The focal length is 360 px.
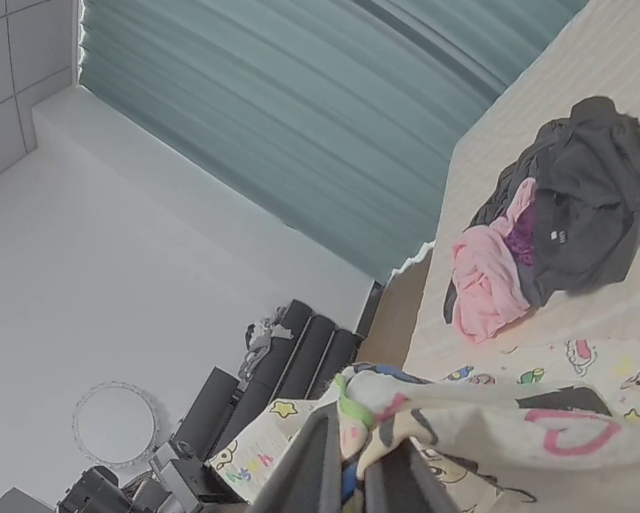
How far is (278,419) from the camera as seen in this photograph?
10.31 inches

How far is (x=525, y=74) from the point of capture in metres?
1.052

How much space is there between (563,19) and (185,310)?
2.604 meters

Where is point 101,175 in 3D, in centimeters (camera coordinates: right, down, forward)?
(-151.1, -53.2, 220.6)

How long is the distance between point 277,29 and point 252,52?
0.206 metres

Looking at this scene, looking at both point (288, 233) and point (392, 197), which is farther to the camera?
point (288, 233)

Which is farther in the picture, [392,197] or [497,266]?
[392,197]

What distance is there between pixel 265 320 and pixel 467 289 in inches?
77.33

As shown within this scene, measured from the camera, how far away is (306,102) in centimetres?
181.6

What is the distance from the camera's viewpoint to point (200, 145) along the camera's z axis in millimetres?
2311

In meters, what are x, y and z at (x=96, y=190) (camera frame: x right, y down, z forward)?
(-1.645, -0.454, 2.347)

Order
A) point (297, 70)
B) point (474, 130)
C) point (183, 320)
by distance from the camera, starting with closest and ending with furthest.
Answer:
1. point (474, 130)
2. point (297, 70)
3. point (183, 320)

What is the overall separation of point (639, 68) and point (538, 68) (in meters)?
0.574

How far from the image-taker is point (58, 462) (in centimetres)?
157.0

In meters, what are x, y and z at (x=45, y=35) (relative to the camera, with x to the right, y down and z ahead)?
(-1.853, -1.403, 1.754)

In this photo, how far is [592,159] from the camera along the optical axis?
41.3 centimetres

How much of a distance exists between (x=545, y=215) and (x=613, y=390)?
0.846 feet

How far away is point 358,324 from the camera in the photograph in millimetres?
2386

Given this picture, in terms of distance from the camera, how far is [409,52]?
1.424m

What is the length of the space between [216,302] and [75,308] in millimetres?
929

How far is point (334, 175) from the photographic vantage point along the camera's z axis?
209.3 cm

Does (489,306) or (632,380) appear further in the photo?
(489,306)

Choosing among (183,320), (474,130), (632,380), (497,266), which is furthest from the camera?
(183,320)
